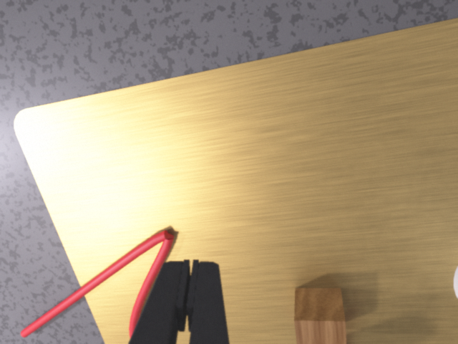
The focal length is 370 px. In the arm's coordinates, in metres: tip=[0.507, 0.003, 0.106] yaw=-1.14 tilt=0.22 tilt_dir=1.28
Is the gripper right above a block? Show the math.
Block: at (319, 316)
Going straight down, the gripper lands at: (252, 133)
Offset right in the picture: about 0.048 m
Offset up in the picture: about -0.102 m
Picture right, in the arm's axes = (cos(yaw), sin(yaw)) = (cos(-1.14), sin(-1.14)) = (0.418, -0.909)
Picture up, in the arm's axes = (-sin(yaw), cos(yaw)) = (0.909, 0.418)
Move = offset right * picture right + offset up * picture up = 0.048 * (0.418, -0.909) + (-0.102) * (0.909, 0.418) = (-0.073, -0.086) m
Goal = tip + move = (0.507, 0.003) + (-0.073, -0.086) = (0.434, -0.083) m
Length of the move = sqrt((-0.073)^2 + (-0.086)^2) = 0.113 m
Lined up (within 0.02 m)? 0.113 >= 0.02, so no
